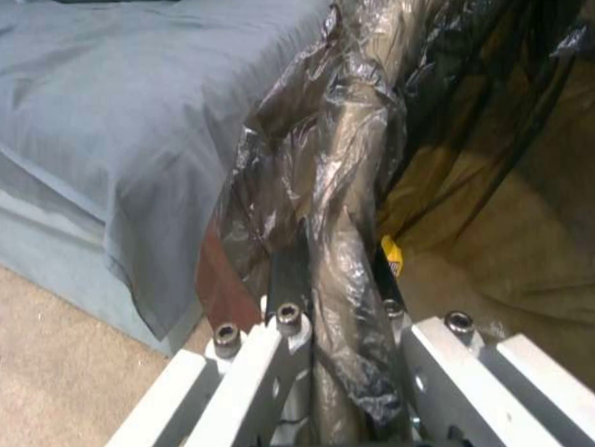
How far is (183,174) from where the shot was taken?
34.6cm

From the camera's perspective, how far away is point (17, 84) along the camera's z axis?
0.402m

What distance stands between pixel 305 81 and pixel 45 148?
0.329m

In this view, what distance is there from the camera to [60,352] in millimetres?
516

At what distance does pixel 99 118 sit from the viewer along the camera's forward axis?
343mm

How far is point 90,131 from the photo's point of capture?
33.0 centimetres

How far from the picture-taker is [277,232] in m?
0.153

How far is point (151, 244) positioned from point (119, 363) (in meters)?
0.268

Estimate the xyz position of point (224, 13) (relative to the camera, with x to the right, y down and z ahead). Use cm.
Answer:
(-15.7, -33.1, 67.3)

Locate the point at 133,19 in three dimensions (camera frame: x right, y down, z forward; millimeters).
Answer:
(-333, -309, 639)

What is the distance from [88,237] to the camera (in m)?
0.377

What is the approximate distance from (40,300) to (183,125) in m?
0.465

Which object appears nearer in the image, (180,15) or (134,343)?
(134,343)

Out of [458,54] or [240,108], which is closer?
[458,54]

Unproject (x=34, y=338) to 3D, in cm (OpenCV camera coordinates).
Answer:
(-45.5, 14.8, 53.5)

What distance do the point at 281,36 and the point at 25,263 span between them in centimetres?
56.4

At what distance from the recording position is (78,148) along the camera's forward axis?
322 mm

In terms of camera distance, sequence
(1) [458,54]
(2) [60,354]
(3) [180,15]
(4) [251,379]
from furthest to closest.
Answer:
(3) [180,15]
(2) [60,354]
(1) [458,54]
(4) [251,379]

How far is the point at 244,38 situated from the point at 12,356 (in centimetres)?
55.6

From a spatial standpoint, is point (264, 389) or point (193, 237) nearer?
point (264, 389)

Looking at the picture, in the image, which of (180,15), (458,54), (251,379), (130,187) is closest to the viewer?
(251,379)

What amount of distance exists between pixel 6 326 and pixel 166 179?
0.471 m

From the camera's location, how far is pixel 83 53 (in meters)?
0.492
